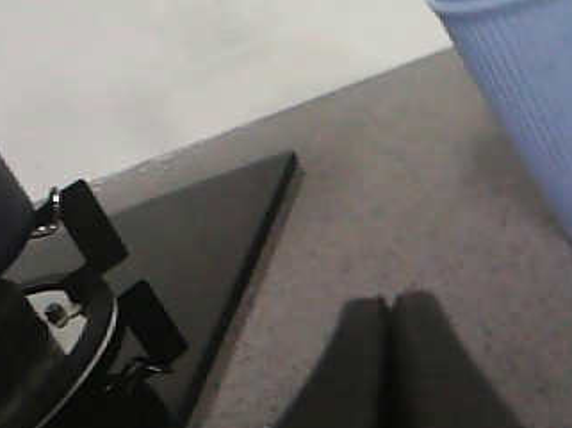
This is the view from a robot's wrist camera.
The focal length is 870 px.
Q1. Estimate the left/right move needed to align the gripper with the pale blue ribbed cup. Measure in centimetres. Positive means right.
A1. +5.0

Q2. fingertips to the pale blue ribbed cup, forward component along the gripper's pointing direction only? Measure in centimetres.
A2. 16.3

